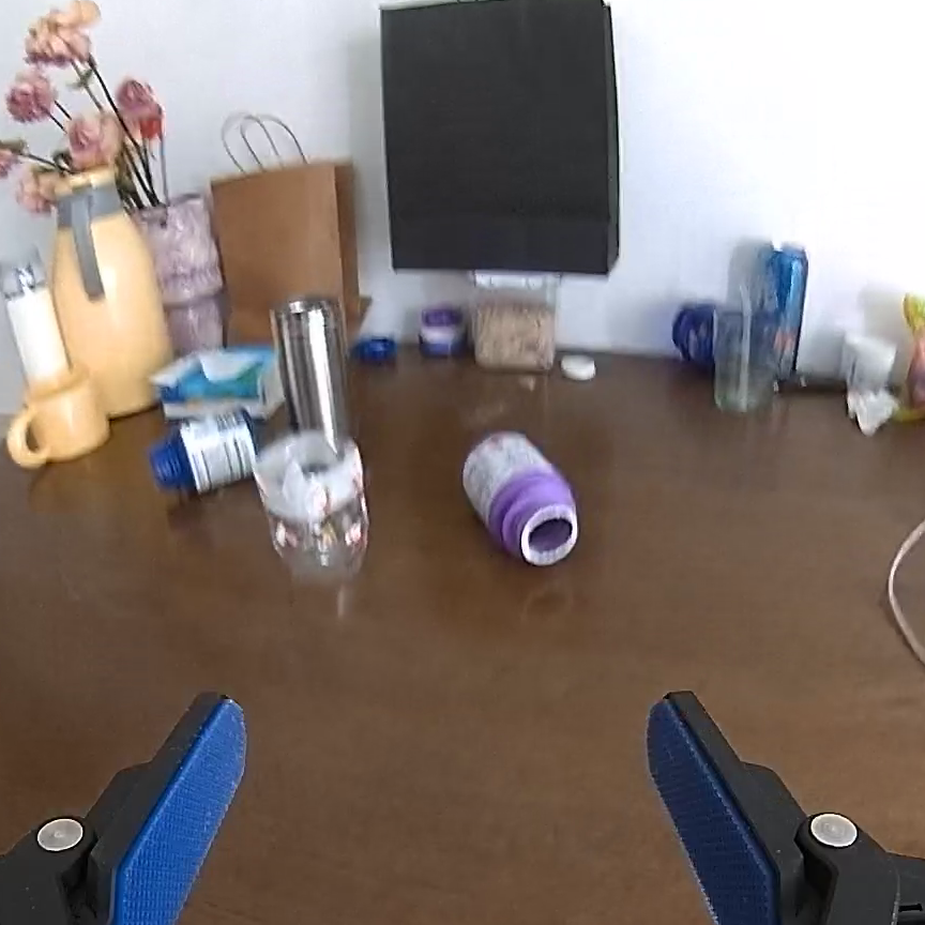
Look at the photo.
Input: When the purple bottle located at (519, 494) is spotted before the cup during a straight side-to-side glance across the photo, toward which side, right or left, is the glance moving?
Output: Left.
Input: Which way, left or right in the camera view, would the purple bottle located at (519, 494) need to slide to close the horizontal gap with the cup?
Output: Left.
